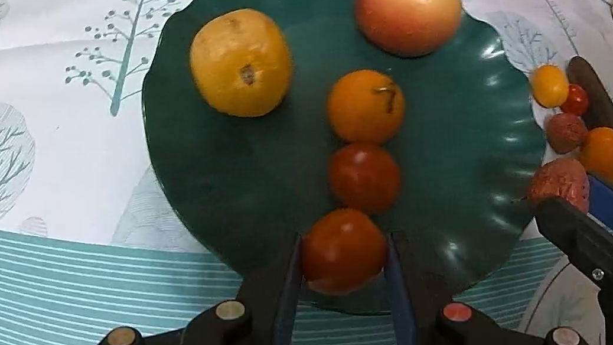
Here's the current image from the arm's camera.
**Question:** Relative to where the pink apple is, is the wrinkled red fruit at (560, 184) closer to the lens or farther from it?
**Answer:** closer

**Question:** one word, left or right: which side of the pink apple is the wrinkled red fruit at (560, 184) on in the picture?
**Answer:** right

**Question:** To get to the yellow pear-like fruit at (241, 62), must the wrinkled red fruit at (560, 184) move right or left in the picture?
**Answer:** left

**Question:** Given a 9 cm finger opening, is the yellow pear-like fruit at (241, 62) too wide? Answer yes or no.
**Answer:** no

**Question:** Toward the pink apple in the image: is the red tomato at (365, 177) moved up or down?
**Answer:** up

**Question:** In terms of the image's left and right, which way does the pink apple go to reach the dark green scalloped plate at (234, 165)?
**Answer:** left

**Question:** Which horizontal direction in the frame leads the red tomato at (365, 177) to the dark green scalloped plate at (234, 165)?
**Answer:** left

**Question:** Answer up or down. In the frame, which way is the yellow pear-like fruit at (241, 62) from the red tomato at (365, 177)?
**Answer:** up

